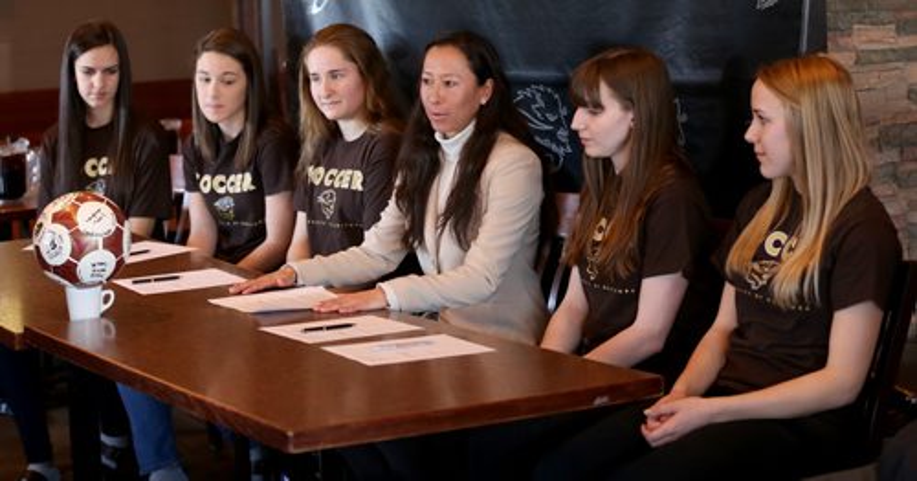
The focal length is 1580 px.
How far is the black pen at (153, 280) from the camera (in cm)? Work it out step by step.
Edge pixels: (131, 282), (180, 277)
Actual size parallel to the image plane: about 11.2 cm
Size in the image = sqrt((180 - 131)^2 + (282 - 277)^2) = 49 px
Depth = focal length * actual size / size in the image = 1580 * 11.2 / 49 = 361.1 cm
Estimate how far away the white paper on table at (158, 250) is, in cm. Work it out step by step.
Edge pixels: (125, 262), (192, 249)
Actual size parallel to the image plane: about 17.2 cm
Size in the image = sqrt((192 - 125)^2 + (262 - 249)^2) = 68 px
Depth = focal length * actual size / size in the image = 1580 * 17.2 / 68 = 399.6 cm
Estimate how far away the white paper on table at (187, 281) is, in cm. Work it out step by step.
Edge pixels: (124, 288), (235, 274)
Actual size parallel to the image plane: about 25.3 cm
Size in the image = sqrt((235 - 124)^2 + (288 - 274)^2) = 112 px
Depth = focal length * actual size / size in the image = 1580 * 25.3 / 112 = 356.9 cm
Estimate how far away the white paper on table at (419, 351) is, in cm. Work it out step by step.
Edge pixels: (323, 348), (493, 350)
Actual size parallel to the image plane: about 29.8 cm
Size in the image = sqrt((493 - 323)^2 + (350 - 348)^2) = 170 px
Depth = focal length * actual size / size in the image = 1580 * 29.8 / 170 = 277.0 cm
